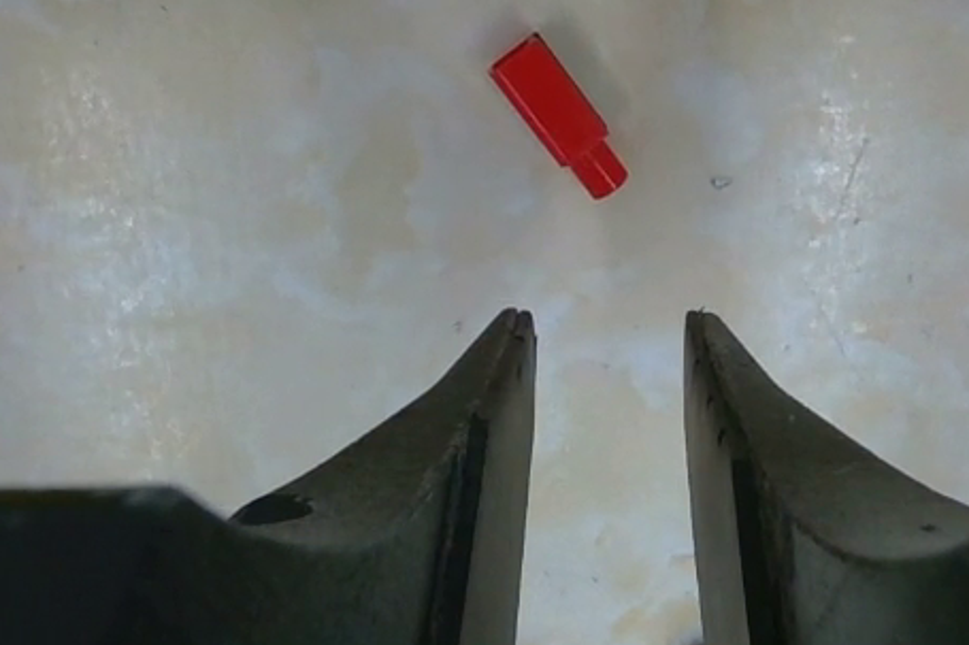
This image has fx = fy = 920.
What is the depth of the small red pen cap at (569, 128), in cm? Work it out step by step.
Real size ≈ 3.5 cm
Endpoints: (509, 49), (616, 189)
Size in the image = √((616 - 509)² + (189 - 49)²) = 176 px
Distance = focal length · real size / size in the image = 920 · 3.5 / 176 = 18.3 cm
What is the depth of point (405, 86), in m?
0.184
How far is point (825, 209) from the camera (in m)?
0.202
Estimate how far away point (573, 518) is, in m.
0.215
